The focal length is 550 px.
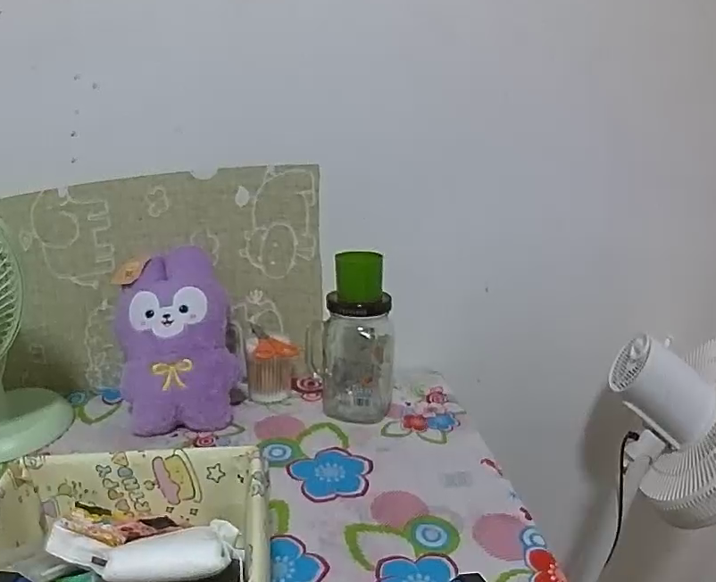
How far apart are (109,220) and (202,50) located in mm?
247

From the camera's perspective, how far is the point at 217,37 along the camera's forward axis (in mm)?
614

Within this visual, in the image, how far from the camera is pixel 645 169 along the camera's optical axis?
756mm

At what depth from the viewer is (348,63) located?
654 millimetres

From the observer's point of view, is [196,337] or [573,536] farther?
[573,536]

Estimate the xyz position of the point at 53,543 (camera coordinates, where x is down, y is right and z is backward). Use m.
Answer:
(0.159, -0.197, -0.289)

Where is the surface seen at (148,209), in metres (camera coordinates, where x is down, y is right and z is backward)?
(-0.111, -0.254, -0.651)

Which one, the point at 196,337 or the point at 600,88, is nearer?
the point at 196,337

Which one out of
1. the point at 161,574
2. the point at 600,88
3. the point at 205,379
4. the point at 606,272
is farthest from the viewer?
the point at 606,272

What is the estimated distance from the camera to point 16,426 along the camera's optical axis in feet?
1.794

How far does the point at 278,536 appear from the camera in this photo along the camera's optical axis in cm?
42.2

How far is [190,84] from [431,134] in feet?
0.992

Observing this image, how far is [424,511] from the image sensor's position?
1.518 ft

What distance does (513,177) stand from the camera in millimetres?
726

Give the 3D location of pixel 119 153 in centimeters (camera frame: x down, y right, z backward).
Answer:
(-18.4, -28.2, -62.6)

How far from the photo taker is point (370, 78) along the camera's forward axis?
26.07 inches

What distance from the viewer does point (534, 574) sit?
387mm

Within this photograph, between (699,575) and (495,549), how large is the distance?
3.708 ft

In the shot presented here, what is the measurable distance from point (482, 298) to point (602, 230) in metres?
0.223

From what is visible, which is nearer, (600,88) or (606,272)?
(600,88)

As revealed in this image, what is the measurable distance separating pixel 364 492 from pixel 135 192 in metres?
0.450

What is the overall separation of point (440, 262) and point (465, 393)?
19.8cm

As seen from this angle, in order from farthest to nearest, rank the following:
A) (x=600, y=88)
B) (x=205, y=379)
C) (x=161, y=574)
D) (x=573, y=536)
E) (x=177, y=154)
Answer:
(x=573, y=536) > (x=600, y=88) > (x=177, y=154) > (x=205, y=379) > (x=161, y=574)
